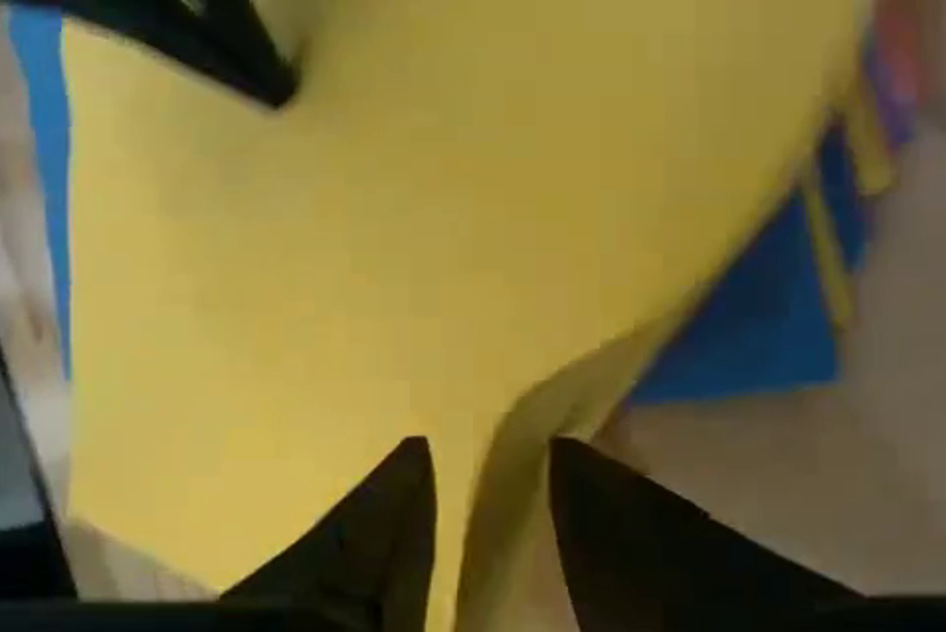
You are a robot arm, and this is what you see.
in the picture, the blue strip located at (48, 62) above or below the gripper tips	above
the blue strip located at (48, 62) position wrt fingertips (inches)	left 7.9; up 3.2; forward 9.6
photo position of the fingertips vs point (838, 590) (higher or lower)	higher
